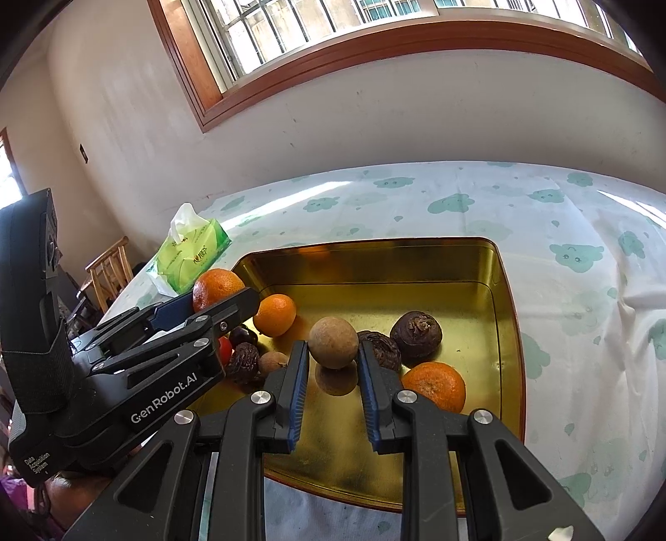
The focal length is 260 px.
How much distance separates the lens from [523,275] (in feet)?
0.602

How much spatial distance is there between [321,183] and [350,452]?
0.449 m

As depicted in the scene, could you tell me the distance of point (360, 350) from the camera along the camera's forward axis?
4.36 inches

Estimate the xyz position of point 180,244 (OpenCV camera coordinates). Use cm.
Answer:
(-23.0, -6.0, 33.8)

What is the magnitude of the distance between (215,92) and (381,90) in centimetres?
58.5

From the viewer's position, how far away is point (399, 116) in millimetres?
455

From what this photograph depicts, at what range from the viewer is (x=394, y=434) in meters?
0.064

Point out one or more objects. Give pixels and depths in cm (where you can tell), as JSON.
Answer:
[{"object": "tray floor", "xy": [458, 316], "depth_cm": 18.2}, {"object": "wooden chair", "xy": [108, 271]}, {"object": "round tan fruit", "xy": [333, 342], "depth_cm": 10.9}]

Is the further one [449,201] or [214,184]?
[214,184]

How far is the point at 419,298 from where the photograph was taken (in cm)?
20.7

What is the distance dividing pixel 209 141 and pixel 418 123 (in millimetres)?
677

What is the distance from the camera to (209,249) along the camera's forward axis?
366 mm

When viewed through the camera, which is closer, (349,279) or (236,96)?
(349,279)

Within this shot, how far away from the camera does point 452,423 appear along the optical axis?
0.066 meters

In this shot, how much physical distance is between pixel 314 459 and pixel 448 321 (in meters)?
0.139

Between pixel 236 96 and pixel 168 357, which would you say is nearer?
pixel 168 357

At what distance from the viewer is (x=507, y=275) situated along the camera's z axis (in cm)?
19.0

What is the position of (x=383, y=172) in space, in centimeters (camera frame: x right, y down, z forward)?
(9.1, -19.7, 42.2)
